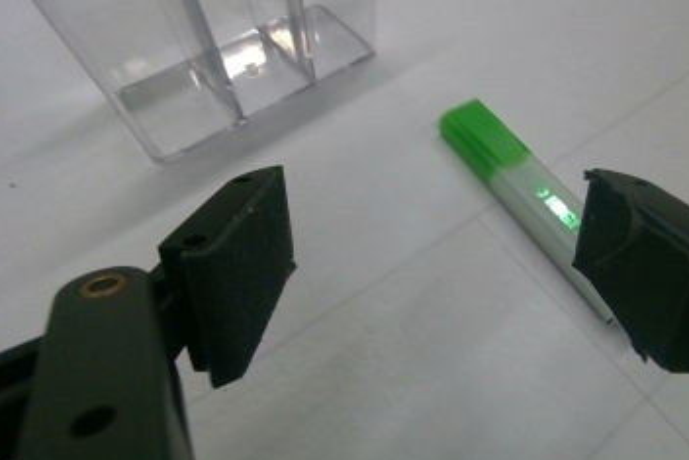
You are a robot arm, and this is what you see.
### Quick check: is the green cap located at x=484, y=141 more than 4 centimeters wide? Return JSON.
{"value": false}

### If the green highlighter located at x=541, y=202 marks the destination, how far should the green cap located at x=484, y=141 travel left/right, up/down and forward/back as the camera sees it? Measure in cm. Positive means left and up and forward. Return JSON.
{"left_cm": -2.1, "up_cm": -2.8, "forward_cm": -1.3}

